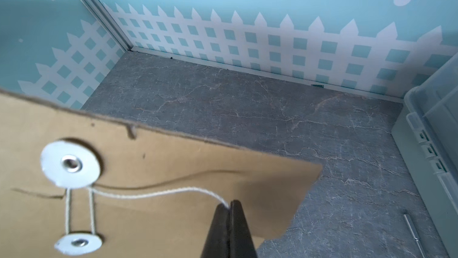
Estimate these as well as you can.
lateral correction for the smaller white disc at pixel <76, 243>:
Left by 0.09 m.
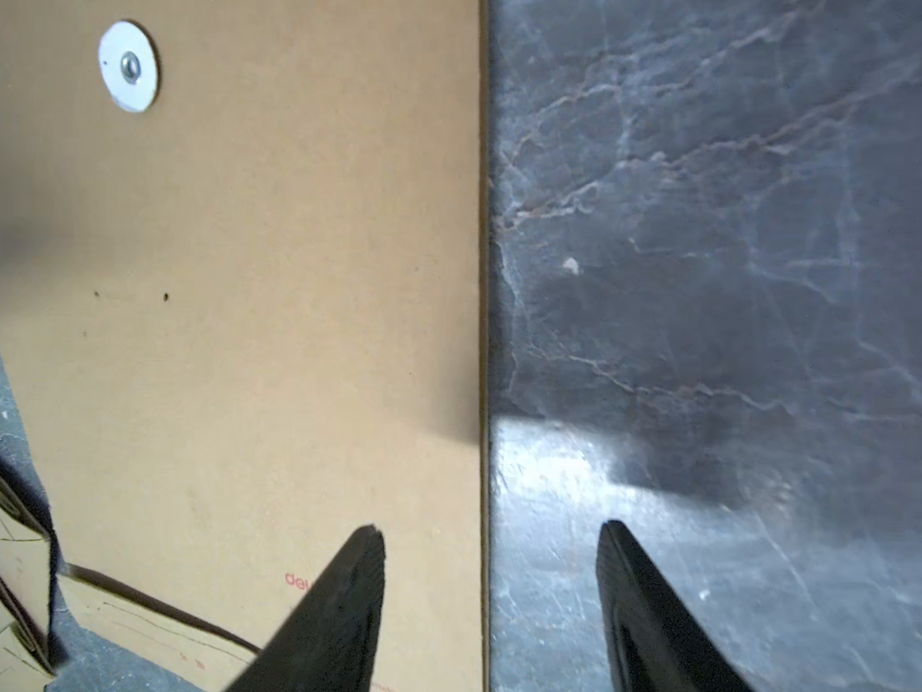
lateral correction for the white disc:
Left by 0.12 m.
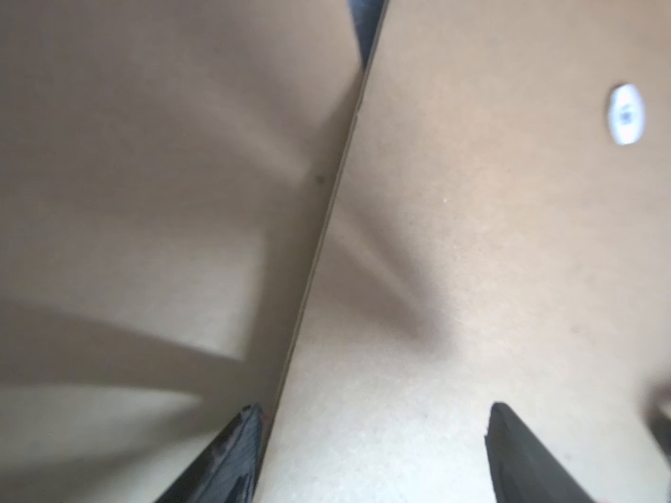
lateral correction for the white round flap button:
Right by 0.13 m.
